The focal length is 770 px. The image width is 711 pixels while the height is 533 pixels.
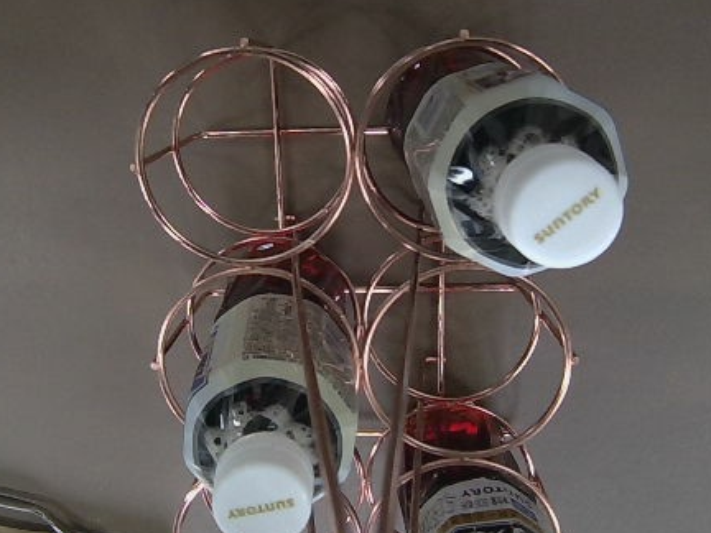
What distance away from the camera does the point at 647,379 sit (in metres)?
0.43

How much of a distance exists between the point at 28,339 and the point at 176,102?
0.17 metres

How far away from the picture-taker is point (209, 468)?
27.2cm

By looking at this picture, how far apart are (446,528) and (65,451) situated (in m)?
0.25

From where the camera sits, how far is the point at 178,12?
0.39m

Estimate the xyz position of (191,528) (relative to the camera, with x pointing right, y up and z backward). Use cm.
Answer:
(-10.1, -16.3, -47.0)

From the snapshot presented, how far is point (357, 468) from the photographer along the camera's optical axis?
1.471 feet

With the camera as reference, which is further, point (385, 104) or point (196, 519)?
point (196, 519)

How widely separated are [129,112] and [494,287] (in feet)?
0.72

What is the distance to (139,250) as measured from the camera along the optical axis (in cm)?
42.6

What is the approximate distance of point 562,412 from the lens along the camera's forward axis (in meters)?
0.44

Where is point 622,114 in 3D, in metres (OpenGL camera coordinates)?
(0.136, 0.078, -0.397)

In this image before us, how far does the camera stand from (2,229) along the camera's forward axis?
42.5 cm

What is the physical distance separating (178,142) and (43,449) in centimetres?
20.9

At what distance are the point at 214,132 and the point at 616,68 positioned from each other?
208mm

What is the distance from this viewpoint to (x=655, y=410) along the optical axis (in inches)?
17.24

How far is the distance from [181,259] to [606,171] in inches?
10.27

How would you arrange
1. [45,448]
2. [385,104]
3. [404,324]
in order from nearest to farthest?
1. [385,104]
2. [404,324]
3. [45,448]

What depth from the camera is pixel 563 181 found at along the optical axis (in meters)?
0.23

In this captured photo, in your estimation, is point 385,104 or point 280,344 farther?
point 385,104

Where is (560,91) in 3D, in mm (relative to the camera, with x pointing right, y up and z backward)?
(67, 58, -255)

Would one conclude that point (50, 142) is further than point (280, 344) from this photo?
Yes

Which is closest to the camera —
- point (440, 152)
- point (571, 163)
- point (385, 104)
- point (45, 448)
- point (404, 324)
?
point (571, 163)
